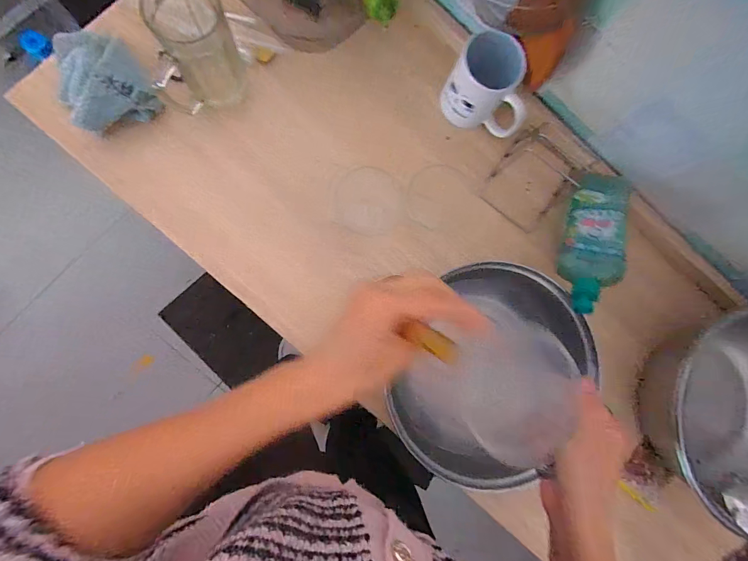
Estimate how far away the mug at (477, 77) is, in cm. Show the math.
Opposite edges: (494, 29), (495, 137)
Actual size ≈ 14.6 cm
Size in pixels = √((495 − 494)² + (137 − 29)²) = 108 px
Focal length ≈ 350 px
Distance from the camera = focal length × actual size / size in pixels = 350 × 14.6 / 108 = 47.3 cm
